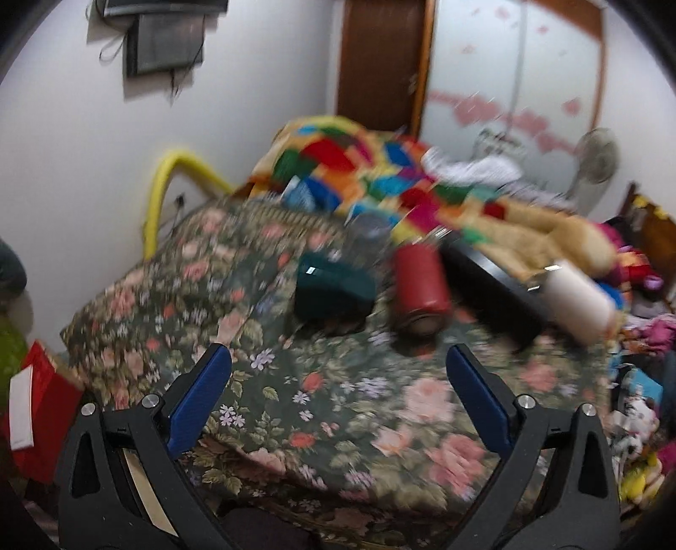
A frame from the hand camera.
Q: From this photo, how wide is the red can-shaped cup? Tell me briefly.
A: Best guess: 5.9 centimetres.
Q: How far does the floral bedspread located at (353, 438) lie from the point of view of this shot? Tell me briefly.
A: 20.1 centimetres or so.
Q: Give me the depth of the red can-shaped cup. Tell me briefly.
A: Approximately 25.2 centimetres.
